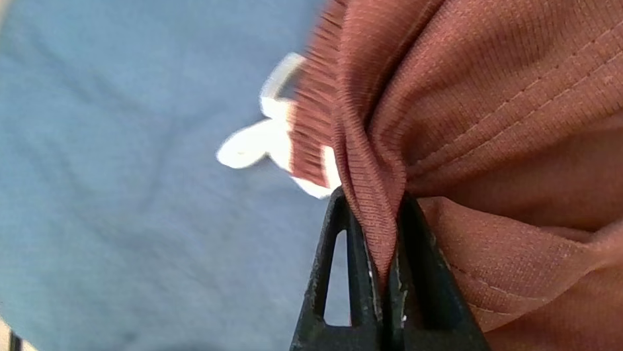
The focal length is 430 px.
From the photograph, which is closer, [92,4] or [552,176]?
[552,176]

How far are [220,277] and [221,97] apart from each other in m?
0.10

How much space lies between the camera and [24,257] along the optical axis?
322 mm

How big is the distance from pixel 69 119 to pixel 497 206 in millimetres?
271

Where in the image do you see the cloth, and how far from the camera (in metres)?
[536, 126], 0.162 metres

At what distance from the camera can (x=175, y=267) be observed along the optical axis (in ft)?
0.86

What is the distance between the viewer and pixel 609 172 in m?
0.17

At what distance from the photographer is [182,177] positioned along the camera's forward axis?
10.12 inches

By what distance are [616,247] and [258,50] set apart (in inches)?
7.38

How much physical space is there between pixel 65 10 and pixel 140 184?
0.13 m

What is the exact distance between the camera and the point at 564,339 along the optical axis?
0.15 meters

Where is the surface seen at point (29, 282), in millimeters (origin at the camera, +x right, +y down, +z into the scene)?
(-210, 80, 322)

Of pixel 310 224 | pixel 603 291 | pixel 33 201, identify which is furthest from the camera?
pixel 33 201

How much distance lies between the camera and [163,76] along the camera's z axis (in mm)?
260

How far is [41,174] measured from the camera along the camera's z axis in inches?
12.16

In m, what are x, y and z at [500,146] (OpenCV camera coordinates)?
(0.076, -0.012, 0.168)

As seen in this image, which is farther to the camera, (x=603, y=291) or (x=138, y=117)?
(x=138, y=117)

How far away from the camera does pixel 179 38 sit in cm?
25.5
